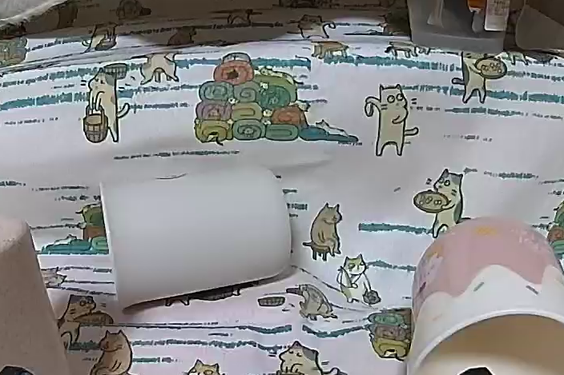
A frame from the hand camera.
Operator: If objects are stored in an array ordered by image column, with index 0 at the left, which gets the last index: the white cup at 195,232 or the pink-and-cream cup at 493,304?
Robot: the pink-and-cream cup
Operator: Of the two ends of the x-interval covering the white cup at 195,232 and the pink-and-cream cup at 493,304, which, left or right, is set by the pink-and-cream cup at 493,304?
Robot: right
